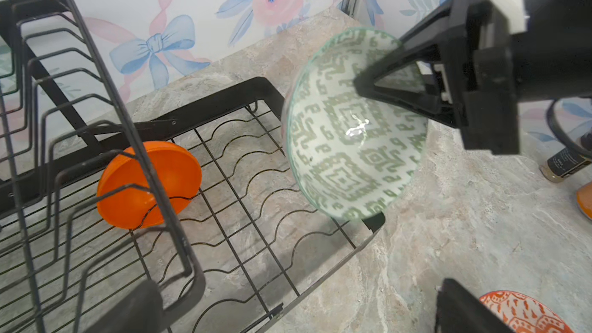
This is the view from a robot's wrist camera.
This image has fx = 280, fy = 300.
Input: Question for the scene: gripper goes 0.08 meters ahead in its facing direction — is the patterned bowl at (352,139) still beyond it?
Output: Yes.
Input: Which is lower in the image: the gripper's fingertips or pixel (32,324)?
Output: Pixel (32,324).
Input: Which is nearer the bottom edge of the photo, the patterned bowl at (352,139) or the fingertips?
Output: The fingertips.
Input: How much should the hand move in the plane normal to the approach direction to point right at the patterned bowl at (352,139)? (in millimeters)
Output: 49 millimeters to the right / 30 millimeters down.
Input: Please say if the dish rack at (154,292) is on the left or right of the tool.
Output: Left.
